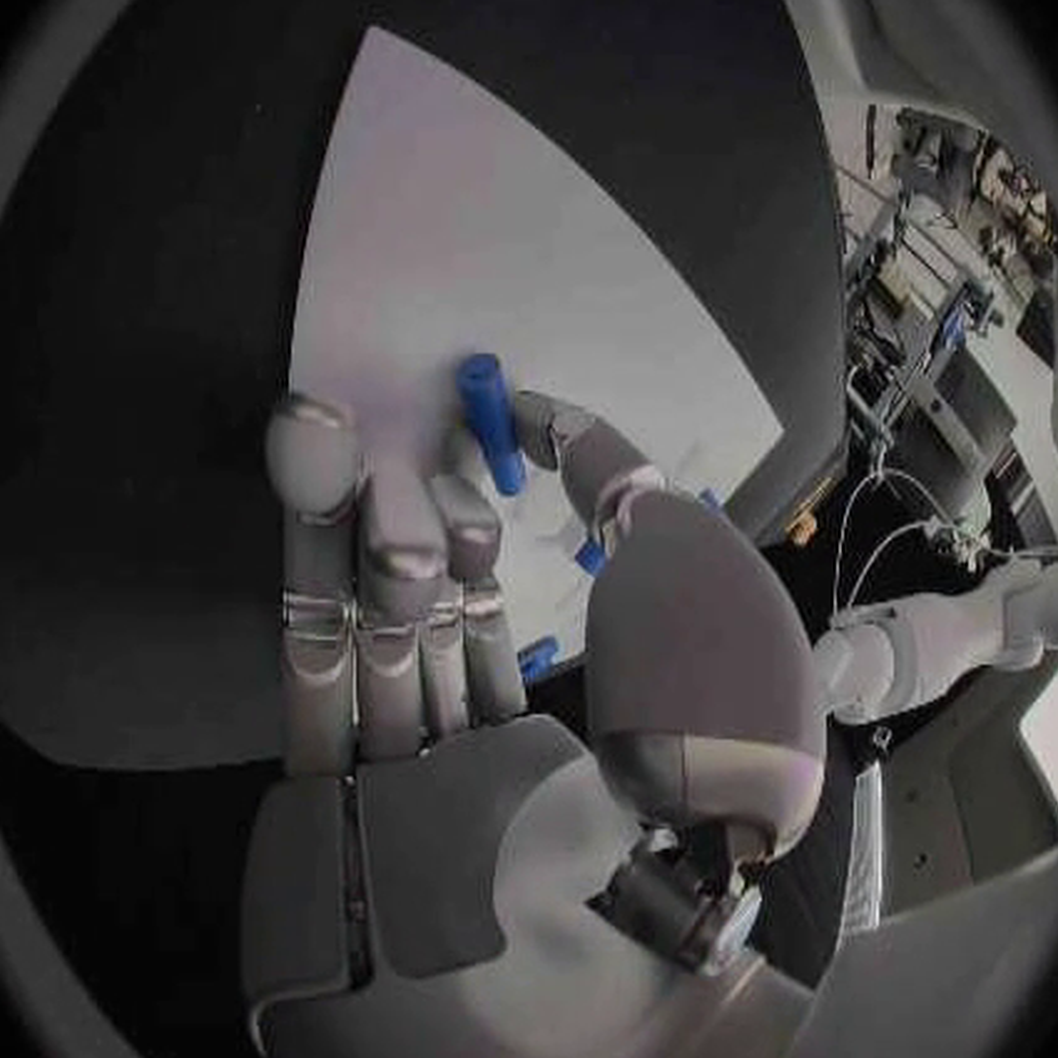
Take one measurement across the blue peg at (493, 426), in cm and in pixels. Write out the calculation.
True size ≈ 5.2 cm
Opposite edges: (473, 357), (513, 493)
Apparent size = √((513 - 473)² + (493 - 357)²) = 142 px
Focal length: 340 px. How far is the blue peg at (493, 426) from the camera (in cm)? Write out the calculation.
Depth = focal length · true size / apparent size = 340 · 5.2 / 142 = 12.5 cm
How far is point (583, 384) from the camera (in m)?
0.135
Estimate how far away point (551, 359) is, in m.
0.120
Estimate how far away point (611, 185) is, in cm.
8.5
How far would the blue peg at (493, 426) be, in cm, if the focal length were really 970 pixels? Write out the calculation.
Depth = focal length · true size / apparent size = 970 · 5.2 / 142 = 35.5 cm
